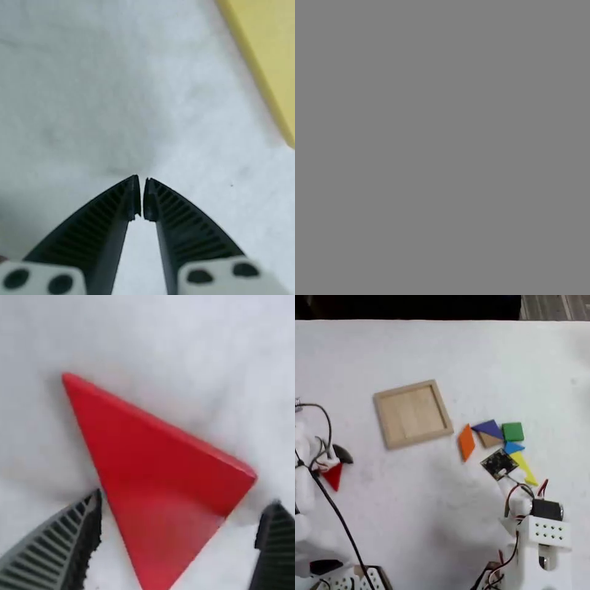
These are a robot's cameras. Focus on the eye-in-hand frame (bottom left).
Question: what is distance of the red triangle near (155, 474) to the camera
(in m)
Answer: 0.11 m

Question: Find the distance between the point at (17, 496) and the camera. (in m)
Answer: 0.12 m

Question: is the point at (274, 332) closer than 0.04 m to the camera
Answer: no

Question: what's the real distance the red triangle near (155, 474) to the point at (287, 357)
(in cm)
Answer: 5 cm

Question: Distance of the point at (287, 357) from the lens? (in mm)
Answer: 101 mm

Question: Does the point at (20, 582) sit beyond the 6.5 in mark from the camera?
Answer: no

